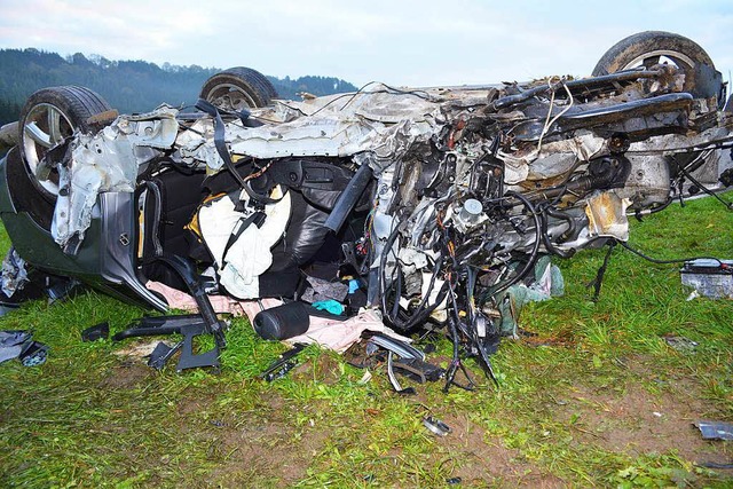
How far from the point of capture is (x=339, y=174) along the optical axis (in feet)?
13.2

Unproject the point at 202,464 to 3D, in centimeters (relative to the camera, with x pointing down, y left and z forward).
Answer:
(115, 86, 284)

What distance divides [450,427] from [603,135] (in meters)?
2.08

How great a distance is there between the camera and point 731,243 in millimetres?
6254

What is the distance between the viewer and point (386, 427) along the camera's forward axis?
120 inches

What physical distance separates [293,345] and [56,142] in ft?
9.35

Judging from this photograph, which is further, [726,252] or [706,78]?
[726,252]

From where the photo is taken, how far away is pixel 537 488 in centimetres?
258

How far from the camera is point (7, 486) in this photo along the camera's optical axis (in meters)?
2.70

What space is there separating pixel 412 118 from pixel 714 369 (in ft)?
8.45

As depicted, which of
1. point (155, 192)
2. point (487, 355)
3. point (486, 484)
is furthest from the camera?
point (155, 192)

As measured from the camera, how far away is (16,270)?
5.41 m

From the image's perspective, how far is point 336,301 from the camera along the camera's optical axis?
14.5 ft

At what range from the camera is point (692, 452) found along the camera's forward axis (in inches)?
109

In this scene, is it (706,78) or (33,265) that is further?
(33,265)

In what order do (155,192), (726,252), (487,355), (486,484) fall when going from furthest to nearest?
1. (726,252)
2. (155,192)
3. (487,355)
4. (486,484)

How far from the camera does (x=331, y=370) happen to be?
3633mm

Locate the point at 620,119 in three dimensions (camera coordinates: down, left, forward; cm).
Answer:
(-77, -157, 337)

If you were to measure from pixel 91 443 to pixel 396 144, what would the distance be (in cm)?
257

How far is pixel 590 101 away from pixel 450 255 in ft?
4.62

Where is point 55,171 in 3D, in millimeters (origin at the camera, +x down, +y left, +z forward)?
(-638, 2706, 4734)

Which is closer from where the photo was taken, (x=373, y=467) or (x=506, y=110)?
(x=373, y=467)

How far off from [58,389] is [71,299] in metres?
1.81
